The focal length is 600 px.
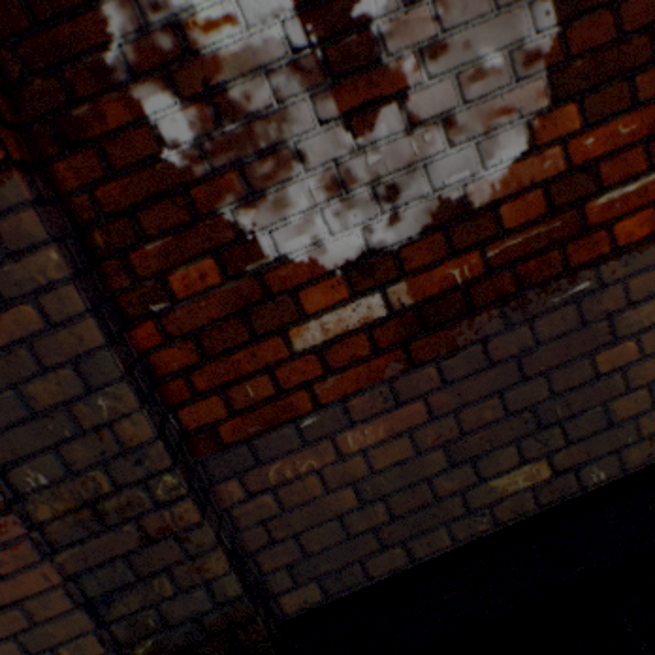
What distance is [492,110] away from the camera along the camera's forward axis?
1.70 metres

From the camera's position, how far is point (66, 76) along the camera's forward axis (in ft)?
5.20

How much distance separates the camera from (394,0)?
63.7 inches

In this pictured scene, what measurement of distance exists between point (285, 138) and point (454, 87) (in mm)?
477

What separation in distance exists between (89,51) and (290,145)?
536 millimetres

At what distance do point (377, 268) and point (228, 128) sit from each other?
1.79ft

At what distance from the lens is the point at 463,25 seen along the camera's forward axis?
165 cm

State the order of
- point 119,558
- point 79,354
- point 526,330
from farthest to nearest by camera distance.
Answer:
point 526,330, point 119,558, point 79,354

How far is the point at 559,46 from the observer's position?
168cm

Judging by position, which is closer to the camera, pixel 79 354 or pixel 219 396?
pixel 79 354

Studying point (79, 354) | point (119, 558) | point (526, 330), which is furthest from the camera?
point (526, 330)

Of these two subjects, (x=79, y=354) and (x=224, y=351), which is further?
(x=224, y=351)

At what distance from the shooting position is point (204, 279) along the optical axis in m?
1.72

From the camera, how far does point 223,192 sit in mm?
1676

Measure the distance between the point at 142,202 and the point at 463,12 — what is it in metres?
0.98

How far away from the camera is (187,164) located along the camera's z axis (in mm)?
1653

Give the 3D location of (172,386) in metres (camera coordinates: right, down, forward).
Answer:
(-0.45, 0.18, 1.77)

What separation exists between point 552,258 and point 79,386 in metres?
1.37

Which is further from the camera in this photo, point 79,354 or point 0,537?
point 0,537

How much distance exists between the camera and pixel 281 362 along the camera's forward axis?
1.79 metres

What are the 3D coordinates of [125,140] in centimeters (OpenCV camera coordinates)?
(-52, -48, 163)

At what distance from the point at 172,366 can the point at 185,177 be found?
52cm

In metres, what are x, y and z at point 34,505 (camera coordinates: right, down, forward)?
(-0.79, 0.48, 1.61)
